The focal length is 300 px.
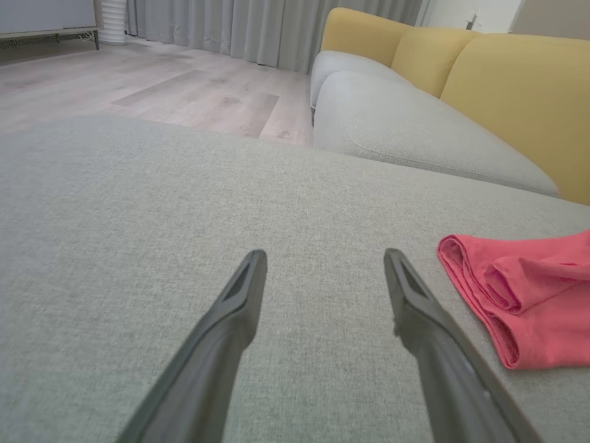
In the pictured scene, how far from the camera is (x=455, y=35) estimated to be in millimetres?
1521

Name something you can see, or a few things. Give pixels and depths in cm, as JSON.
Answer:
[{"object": "garment", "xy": [581, 296], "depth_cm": 20.7}]

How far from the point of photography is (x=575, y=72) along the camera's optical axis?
0.724 m

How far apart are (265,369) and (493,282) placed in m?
0.164

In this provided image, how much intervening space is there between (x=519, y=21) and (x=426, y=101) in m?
0.971

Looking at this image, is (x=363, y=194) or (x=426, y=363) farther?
(x=363, y=194)

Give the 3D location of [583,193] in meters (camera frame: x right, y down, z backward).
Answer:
(0.681, -0.069, -0.637)

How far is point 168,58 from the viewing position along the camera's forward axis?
2707 mm

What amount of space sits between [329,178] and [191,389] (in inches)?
11.58

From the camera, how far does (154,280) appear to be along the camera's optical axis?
0.187 metres

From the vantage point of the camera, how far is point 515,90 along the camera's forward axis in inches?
37.20

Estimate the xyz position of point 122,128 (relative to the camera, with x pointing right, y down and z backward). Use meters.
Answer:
(-0.206, -0.111, -0.381)

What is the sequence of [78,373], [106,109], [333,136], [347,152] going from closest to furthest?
1. [78,373]
2. [347,152]
3. [333,136]
4. [106,109]

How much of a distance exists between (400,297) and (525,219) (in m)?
0.344

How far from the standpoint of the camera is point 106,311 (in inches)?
6.60

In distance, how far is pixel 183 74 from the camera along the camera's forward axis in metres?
2.294

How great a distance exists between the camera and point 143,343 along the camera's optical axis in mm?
157

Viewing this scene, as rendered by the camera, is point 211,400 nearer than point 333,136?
Yes
